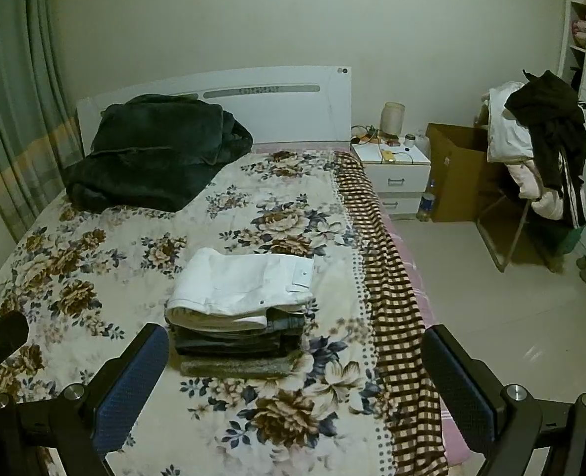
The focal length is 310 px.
Question: Distance from the spot at pixel (115, 65) to the spot at pixel (73, 333) in cm? Round it. Just the number.
Answer: 162

Question: Is the spot at pixel (149, 202) less than 90 cm from the camera? Write 1 for yes and 0 for no.
Answer: 0

Question: In terms of distance to the camera, which is greater: the spot at pixel (238, 469) or the spot at pixel (408, 311)?
Answer: spot at pixel (408, 311)

Question: Can you tell how far the spot at pixel (115, 65) is from the camera in cm? Round it. Just the number.
Answer: 145

Question: which one closer to camera, the spot at pixel (452, 134) or the spot at pixel (73, 333)?
Answer: spot at pixel (73, 333)

